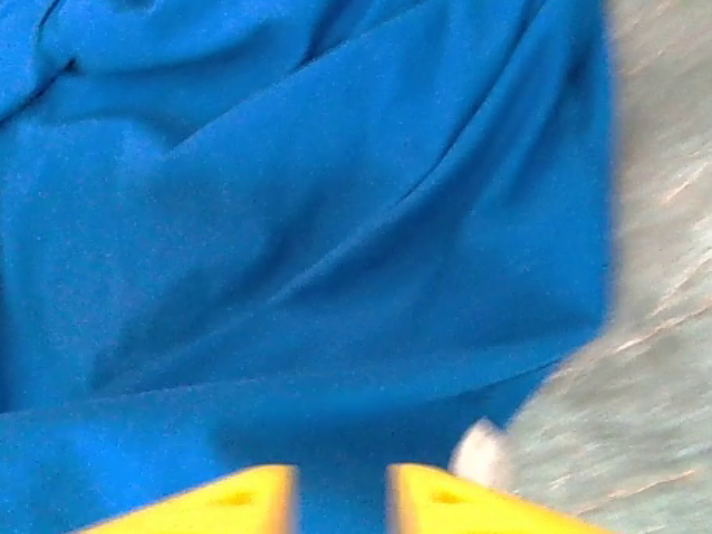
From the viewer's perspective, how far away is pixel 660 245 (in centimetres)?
22.2

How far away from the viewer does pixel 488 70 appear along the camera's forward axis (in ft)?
0.784

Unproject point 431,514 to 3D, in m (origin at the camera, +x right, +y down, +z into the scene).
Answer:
(0.009, 0.030, 0.073)

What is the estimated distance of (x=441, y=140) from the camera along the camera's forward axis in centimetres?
24.6

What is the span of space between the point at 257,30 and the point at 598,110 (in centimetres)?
15.8

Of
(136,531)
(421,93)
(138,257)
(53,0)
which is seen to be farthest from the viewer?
(53,0)

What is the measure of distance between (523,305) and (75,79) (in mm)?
295

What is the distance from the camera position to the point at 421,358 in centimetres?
23.6

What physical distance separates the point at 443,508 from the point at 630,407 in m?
0.174

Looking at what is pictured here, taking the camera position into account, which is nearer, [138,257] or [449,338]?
[449,338]

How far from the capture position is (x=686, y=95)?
0.222 m

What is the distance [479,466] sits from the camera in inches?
9.38

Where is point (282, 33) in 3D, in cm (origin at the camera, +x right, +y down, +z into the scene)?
(-3.4, -10.9, 28.1)

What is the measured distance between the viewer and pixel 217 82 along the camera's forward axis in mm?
307

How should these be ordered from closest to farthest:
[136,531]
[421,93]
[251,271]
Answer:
[136,531] < [421,93] < [251,271]

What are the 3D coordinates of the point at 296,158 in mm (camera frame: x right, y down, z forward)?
(-26, -48, 268)

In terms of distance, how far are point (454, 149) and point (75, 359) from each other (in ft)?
0.806

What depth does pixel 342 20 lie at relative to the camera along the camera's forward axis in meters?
0.279

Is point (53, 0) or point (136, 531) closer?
point (136, 531)

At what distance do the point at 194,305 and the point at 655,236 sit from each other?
21.0cm

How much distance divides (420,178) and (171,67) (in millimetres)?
159

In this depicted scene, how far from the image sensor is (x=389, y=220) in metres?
0.249

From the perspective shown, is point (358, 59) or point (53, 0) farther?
point (53, 0)
